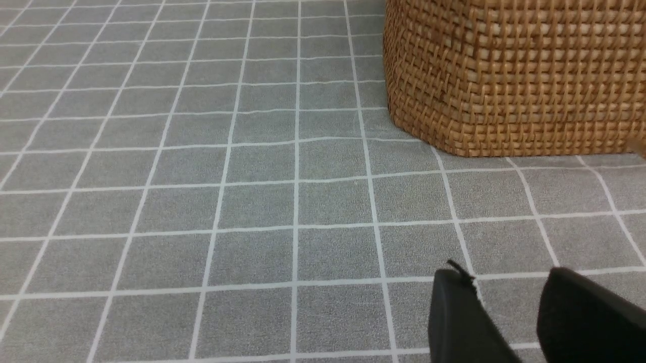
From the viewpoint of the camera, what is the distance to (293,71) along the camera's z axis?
41.0 centimetres

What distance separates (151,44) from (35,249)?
0.818 ft

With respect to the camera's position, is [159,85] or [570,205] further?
[159,85]

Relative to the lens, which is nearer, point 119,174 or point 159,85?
point 119,174

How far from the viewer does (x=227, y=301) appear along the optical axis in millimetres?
244

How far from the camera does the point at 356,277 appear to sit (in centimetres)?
25.4

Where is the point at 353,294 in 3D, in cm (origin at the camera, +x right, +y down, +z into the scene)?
(1.4, 5.8, 24.6)

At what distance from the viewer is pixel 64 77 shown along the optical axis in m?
0.408

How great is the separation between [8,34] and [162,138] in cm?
26.6

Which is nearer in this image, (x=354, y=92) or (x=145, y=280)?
(x=145, y=280)

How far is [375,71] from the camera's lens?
0.407m

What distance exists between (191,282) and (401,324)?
11.6 centimetres

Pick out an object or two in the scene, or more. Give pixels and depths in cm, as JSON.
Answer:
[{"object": "basket", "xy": [515, 75], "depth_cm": 28.0}]

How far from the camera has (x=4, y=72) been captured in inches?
16.31

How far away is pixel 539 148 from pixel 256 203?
198mm

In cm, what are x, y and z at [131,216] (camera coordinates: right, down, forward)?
(-12.3, 1.9, 28.9)

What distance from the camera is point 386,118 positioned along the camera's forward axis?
1.174 ft

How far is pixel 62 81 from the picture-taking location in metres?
0.404
